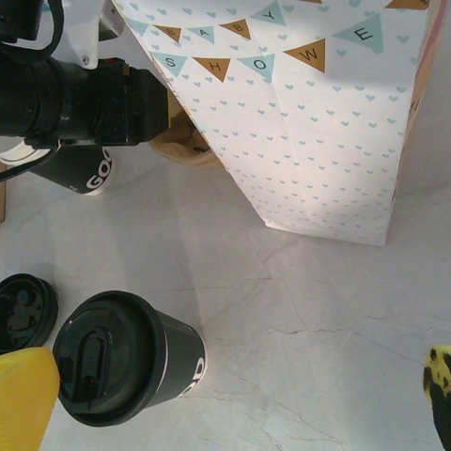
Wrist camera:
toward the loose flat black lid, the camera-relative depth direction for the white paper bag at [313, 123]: farther
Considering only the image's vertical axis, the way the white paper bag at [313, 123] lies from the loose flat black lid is up.
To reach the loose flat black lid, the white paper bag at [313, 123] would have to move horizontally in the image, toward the left.
